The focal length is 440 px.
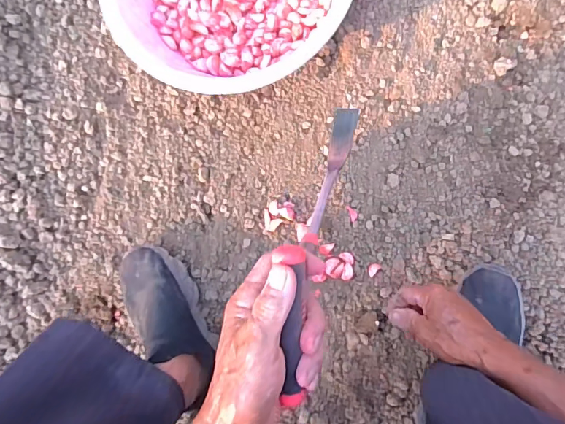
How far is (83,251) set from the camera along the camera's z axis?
2.538ft

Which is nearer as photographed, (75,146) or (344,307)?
(344,307)

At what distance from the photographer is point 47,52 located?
2.544 ft

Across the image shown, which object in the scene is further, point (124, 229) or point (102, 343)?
point (124, 229)

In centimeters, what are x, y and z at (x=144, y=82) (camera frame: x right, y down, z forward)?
(-23.0, -22.1, 75.2)

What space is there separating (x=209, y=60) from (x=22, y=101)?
1.115 feet

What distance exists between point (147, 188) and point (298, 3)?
15.29 inches

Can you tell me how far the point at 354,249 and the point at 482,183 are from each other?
0.219 meters

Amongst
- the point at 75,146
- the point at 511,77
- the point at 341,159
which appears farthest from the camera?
the point at 75,146

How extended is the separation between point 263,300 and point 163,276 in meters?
0.409

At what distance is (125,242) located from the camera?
2.493ft

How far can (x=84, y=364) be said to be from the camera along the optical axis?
532 mm

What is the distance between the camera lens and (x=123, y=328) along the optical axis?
76.6 centimetres

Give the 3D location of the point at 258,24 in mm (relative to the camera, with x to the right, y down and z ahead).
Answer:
(-36, -303, 689)

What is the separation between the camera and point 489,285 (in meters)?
0.600

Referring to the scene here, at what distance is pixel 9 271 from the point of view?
768mm

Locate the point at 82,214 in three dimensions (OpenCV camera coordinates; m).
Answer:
(-0.329, -0.001, 0.777)

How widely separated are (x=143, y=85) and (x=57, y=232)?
11.12 inches

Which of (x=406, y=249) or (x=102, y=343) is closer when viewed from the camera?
(x=102, y=343)

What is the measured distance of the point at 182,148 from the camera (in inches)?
29.12

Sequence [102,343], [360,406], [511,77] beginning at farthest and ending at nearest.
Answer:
1. [360,406]
2. [511,77]
3. [102,343]

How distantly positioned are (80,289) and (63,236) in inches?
3.61

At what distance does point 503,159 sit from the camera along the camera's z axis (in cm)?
64.2
